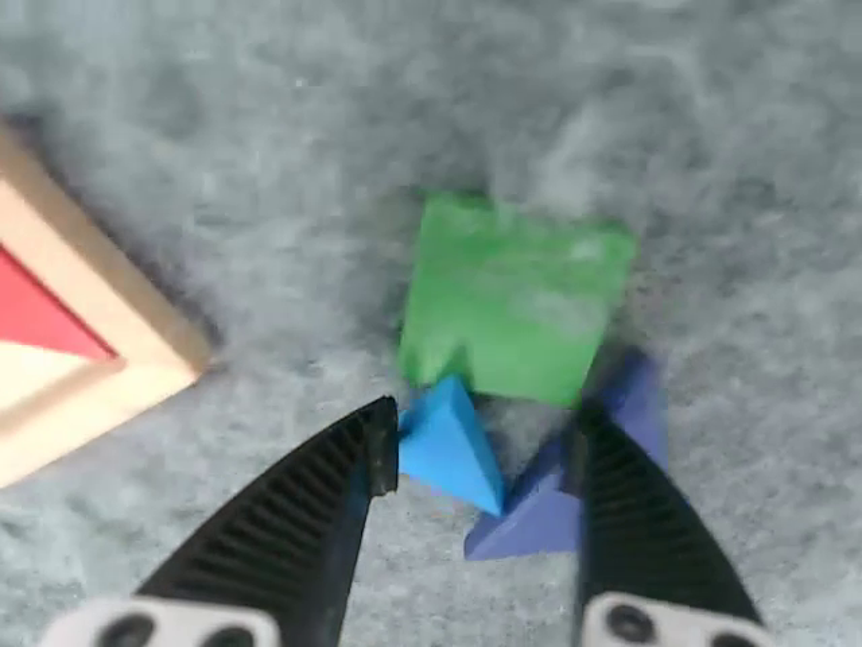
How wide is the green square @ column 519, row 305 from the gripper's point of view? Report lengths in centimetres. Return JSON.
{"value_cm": 3.8}
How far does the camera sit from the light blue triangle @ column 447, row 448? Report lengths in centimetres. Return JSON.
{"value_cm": 12.3}
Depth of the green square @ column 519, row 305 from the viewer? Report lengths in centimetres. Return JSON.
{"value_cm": 11.3}
